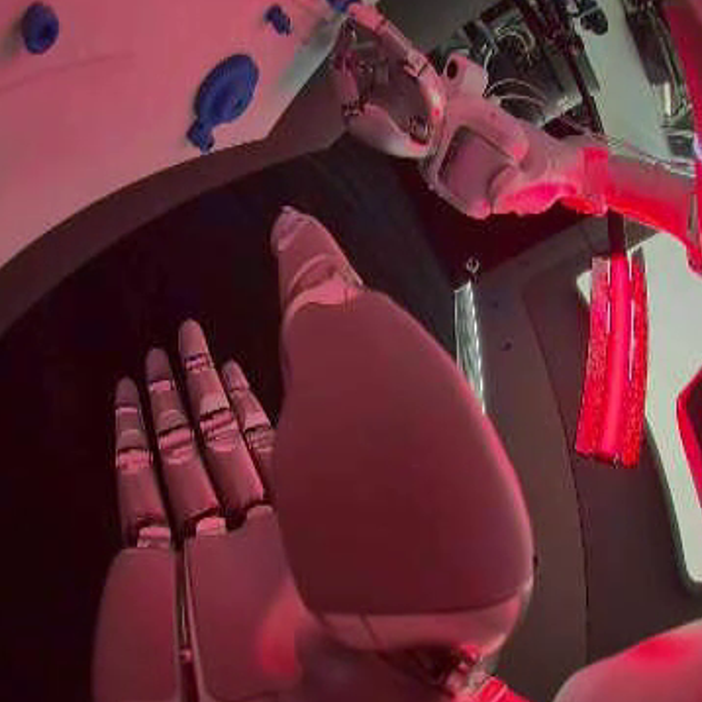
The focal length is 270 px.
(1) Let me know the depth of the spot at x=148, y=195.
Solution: about 200 millimetres
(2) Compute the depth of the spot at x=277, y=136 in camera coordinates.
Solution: about 348 millimetres
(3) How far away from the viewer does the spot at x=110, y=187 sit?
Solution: about 137 millimetres
